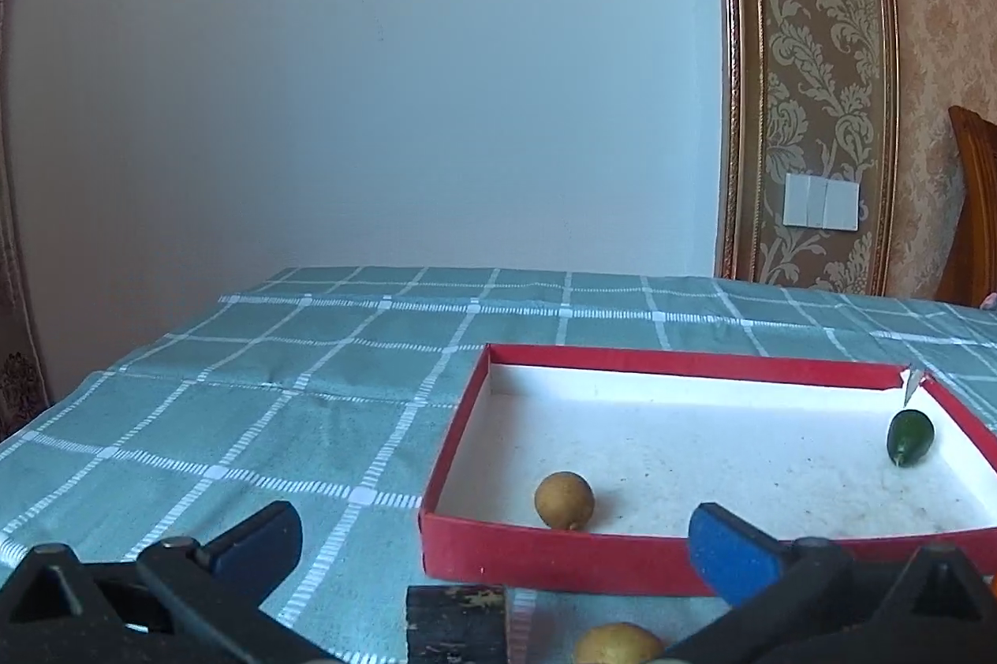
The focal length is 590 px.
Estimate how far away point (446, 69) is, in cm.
80.8
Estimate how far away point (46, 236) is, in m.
0.789
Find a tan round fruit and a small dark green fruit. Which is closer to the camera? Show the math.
Tan round fruit: pixel (563, 496), depth: about 24.5 cm
Small dark green fruit: pixel (909, 435), depth: about 28.5 cm
Depths: 24.5 < 28.5
Closer to the camera: tan round fruit
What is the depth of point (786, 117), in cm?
82.4
